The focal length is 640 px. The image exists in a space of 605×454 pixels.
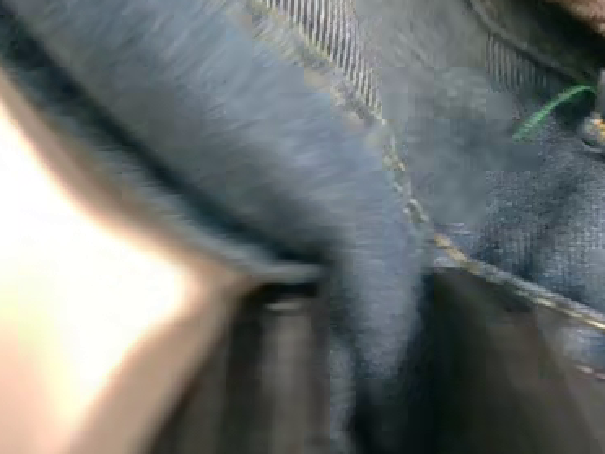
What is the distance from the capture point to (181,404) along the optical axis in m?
0.068

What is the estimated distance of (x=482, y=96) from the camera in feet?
0.354

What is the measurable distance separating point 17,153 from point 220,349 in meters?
0.036

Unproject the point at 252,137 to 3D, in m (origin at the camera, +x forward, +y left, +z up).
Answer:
(0.076, 0.006, 0.011)

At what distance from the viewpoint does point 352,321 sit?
8.5 centimetres

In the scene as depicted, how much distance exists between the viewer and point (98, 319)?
8.2 centimetres

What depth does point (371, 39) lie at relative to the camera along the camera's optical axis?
0.324ft

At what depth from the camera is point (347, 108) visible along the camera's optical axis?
0.278ft

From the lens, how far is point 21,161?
8.1 cm

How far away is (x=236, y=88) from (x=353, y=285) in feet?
0.096

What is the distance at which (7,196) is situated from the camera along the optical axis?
0.264 ft

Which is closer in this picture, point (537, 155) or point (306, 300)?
point (306, 300)

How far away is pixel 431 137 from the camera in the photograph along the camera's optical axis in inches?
4.08

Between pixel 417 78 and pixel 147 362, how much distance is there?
61 mm

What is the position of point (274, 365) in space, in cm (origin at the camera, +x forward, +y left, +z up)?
(7.0, 0.3, -1.5)

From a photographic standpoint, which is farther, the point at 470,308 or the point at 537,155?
the point at 537,155

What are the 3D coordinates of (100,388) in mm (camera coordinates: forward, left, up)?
(81, 26, -20)

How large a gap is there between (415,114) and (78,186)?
0.172ft

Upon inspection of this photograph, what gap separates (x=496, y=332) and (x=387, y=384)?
0.060ft
